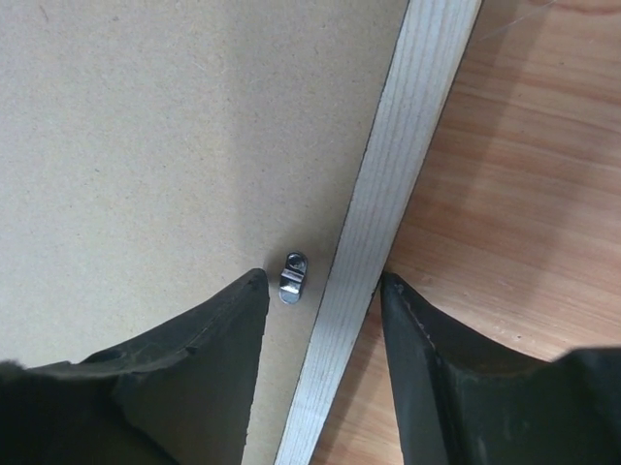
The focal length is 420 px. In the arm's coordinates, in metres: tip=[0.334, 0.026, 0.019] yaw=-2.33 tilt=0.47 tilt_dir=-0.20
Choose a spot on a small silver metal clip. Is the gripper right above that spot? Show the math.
Small silver metal clip: pixel (293, 275)
Where the gripper would land: (325, 280)
Gap right in the picture ≈ -0.013 m
Gap up in the picture ≈ 0.000 m
Picture right, in the arm's axes = (cos(yaw), sin(yaw)) = (cos(-2.33), sin(-2.33)) = (-0.688, -0.725)
Picture up, in the arm's axes = (-sin(yaw), cos(yaw)) = (0.725, -0.688)
Move = gap right * picture right + gap up * picture up = -0.013 * (-0.688, -0.725) + 0.000 * (0.725, -0.688) = (0.009, 0.009) m
Target = tip + move = (0.334, 0.026) + (0.009, 0.009) = (0.343, 0.035) m
Distance to move = sqrt(0.009^2 + 0.009^2) = 0.013 m
Lined up (within 0.02 m)? 0.013 < 0.02, so yes
